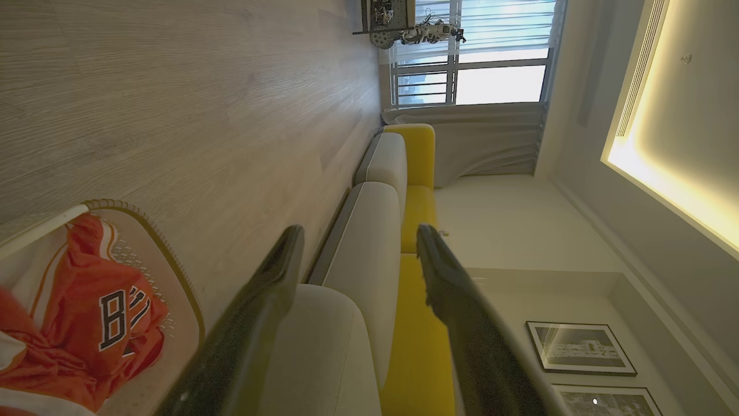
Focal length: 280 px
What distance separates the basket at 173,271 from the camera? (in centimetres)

39.0 centimetres

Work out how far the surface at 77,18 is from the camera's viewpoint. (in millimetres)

384 millimetres

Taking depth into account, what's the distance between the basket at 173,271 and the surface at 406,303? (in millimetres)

1519 millimetres

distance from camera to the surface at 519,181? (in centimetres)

375.0 centimetres

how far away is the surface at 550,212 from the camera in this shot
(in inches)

120.7 inches

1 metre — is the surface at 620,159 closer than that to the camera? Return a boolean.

false

